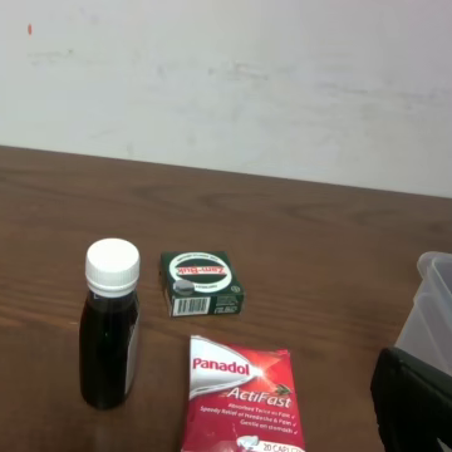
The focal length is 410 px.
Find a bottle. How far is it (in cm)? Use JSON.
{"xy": [109, 319], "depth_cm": 22.9}
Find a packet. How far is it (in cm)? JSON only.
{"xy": [244, 418], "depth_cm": 23.4}
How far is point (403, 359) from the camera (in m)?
0.084
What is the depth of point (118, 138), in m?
0.597
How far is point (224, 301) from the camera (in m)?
0.347
